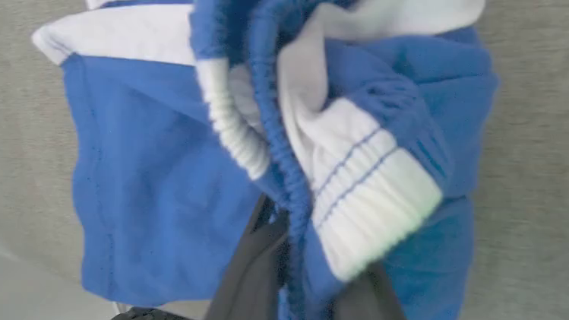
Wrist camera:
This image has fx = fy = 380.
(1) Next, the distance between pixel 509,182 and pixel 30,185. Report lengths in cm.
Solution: 28.0cm
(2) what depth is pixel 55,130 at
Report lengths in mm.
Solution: 232mm
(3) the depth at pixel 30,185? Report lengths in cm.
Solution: 25.8cm
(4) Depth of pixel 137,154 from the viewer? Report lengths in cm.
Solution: 18.2cm
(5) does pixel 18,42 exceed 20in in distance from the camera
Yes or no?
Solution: no
